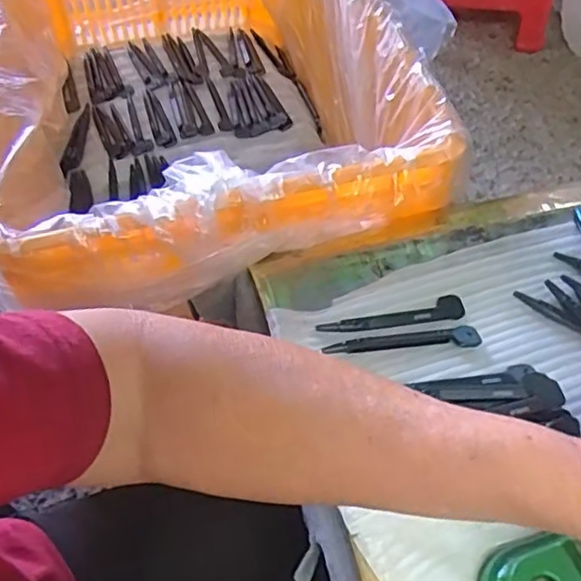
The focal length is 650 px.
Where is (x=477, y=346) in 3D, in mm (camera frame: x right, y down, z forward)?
(116, 34, 408)

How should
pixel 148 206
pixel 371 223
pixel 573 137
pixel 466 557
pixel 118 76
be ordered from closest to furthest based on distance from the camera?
pixel 466 557 < pixel 148 206 < pixel 371 223 < pixel 118 76 < pixel 573 137

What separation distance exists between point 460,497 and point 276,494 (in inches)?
3.02

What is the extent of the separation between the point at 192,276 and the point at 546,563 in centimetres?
26.6

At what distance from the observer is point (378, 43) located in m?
0.54

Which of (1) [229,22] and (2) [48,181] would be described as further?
(1) [229,22]

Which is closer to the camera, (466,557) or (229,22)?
(466,557)

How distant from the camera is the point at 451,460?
10.20 inches

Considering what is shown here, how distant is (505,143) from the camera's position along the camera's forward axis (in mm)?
1250

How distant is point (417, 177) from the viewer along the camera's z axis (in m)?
0.46

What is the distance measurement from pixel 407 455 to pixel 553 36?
1.39 m

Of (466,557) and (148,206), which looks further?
(148,206)

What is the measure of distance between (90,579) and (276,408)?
27.3 cm

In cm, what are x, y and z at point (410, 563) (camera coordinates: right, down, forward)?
(5.8, 13.3, 32.4)

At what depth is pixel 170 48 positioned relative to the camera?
2.554 feet

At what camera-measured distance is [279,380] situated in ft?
0.90

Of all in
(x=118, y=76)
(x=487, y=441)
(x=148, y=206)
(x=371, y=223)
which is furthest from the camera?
(x=118, y=76)

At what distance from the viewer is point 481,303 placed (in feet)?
1.41

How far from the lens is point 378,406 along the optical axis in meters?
0.27

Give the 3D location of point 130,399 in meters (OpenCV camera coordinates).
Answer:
(-0.066, 0.045, 0.268)

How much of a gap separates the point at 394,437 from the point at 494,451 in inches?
1.51

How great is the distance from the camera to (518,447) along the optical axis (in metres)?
0.26

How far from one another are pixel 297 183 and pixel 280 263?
57mm
